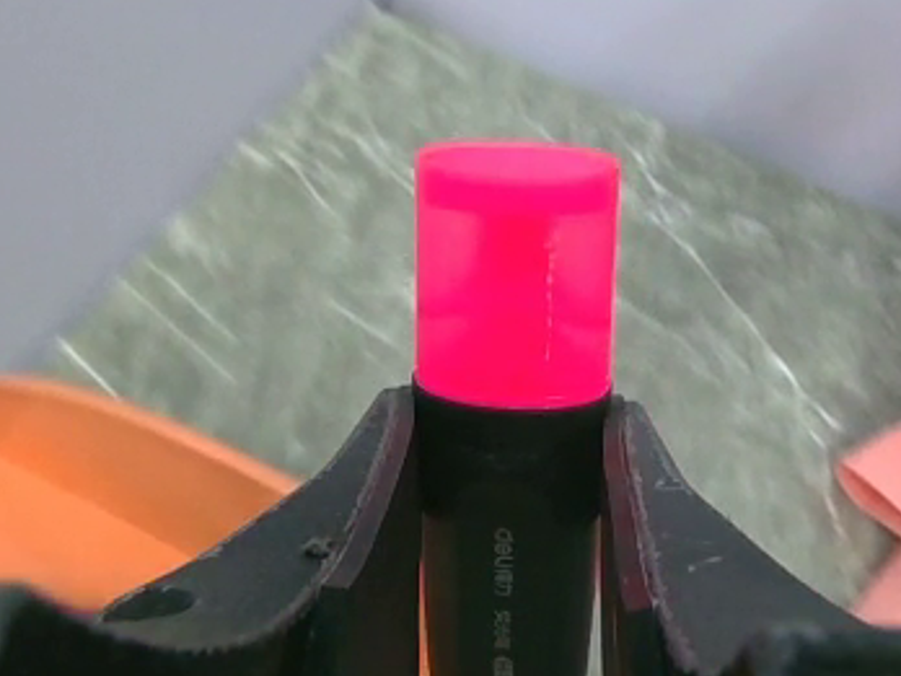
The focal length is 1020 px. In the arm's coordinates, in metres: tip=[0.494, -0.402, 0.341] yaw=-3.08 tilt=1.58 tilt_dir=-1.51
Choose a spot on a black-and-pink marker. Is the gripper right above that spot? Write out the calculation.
Black-and-pink marker: pixel (521, 221)
Spot straight below the gripper: (525, 419)
Offset right in the image ≈ -0.006 m
Offset up in the image ≈ 0.001 m
Image right, in the arm's axes = (cos(yaw), sin(yaw)) = (cos(-3.08), sin(-3.08)) = (-0.998, -0.062)
Image up, in the arm's axes = (-sin(yaw), cos(yaw)) = (0.062, -0.998)
Move = offset right × image right + offset up × image up = -0.006 × (-0.998, -0.062) + 0.001 × (0.062, -0.998) = (0.006, -0.001) m
Target = tip + move = (0.494, -0.402) + (0.006, -0.001) = (0.500, -0.403) m
Distance to move = √(0.006² + (-0.001)²) = 0.006 m
Lined up (within 0.02 m)? 0.006 < 0.02, so yes
